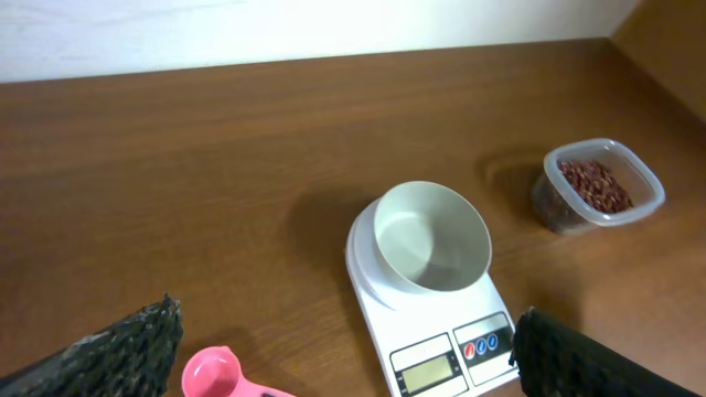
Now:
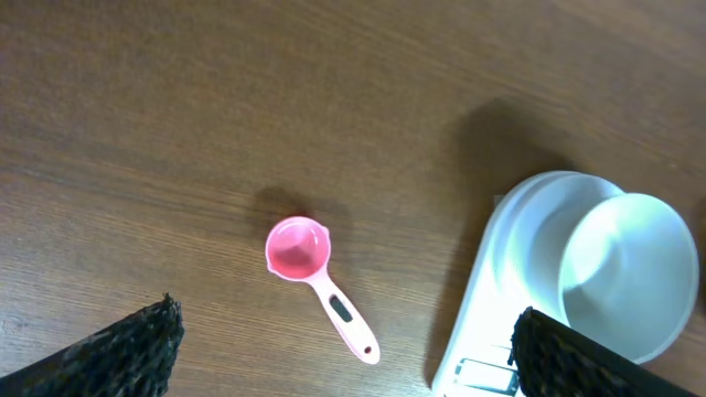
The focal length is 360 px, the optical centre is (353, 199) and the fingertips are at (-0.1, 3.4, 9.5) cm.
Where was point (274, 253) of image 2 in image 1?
out of view
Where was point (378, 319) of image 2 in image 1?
[319, 392]
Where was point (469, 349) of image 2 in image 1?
[396, 362]
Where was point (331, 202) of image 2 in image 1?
[225, 330]
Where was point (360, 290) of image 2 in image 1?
[288, 380]
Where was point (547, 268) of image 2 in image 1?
[388, 270]
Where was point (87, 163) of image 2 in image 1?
out of view
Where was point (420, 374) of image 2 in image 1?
out of view
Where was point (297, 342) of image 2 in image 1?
out of view
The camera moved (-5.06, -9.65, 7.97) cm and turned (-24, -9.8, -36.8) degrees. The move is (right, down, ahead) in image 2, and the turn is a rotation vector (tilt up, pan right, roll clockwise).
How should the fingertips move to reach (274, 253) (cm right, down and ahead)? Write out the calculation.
In image 1: out of view, so can't triangulate
Depth ≈ 26.1 cm
Right of the camera = (x - centre x) * depth / focal length = (274 - 353) * 26.1 / 360 = -5.7 cm
Down from the camera = (y - centre y) * depth / focal length = (253 - 199) * 26.1 / 360 = 3.9 cm
From the fingertips = (right, down, depth) - fingertips = (-5.7, 3.9, 26.1) - (-0.1, 3.4, 9.5) = (-5.6, 0.5, 16.6) cm
Would closing now pinch that exact spot? no
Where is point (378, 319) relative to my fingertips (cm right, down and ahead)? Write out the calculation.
In image 1: (319, 392)
Lens distortion: small
With the camera's turn undone = (319, 392) rotated by (24, 9.8, 36.8) degrees = (326, 200)
Shift in y = 200 - 319 = -119 px
Pixels from centre = 200 - 199 = 1 px
Depth = (focal length * move down - pixels from centre * move ahead) / shift = (360 * (-9.65) - 1 * 7.97) / (-119) = (-3474 - 7.97) / (-119) = -3481.97 / (-119) = 29.3 cm
Right of the camera = (x - centre x) * depth / focal length = (378 - 353) * 29.3 / 360 = 2.0 cm
Down from the camera = (y - centre y) * depth / focal length = (319 - 199) * 29.3 / 360 = 9.8 cm
From the fingertips = (right, down, depth) - fingertips = (2.0, 9.8, 29.3) - (-0.1, 3.4, 9.5) = (2.1, 6.4, 19.8) cm
Would closing now pinch that exact spot? no
